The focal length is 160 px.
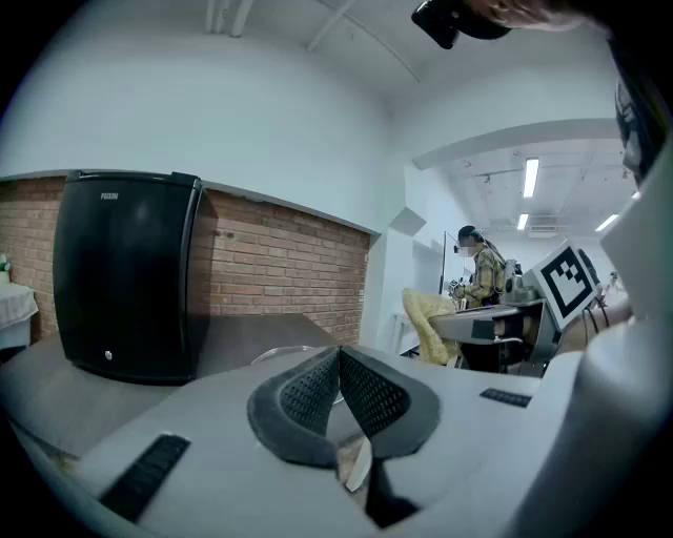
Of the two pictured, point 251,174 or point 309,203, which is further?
point 309,203

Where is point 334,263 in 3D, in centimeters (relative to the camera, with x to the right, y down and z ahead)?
(-2.4, -3.0, 118.9)

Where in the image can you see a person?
(483, 268)

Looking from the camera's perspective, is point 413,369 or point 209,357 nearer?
point 413,369

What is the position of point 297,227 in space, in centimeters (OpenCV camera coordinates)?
(-26.7, -25.9, 99.9)

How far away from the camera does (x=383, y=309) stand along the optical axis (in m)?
1.247

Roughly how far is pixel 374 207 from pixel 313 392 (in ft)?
4.388

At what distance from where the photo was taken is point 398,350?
140.8 centimetres

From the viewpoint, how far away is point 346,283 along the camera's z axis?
1261 mm

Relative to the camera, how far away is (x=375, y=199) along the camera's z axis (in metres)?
1.251

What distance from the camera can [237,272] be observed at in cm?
79.5

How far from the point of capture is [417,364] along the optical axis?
6.9cm

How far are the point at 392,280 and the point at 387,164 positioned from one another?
1.065 metres

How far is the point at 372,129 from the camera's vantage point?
1228 mm

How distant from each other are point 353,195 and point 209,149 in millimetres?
932

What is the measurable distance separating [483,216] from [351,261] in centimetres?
473.8

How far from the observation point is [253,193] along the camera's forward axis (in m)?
0.726

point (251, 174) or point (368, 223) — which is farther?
point (368, 223)
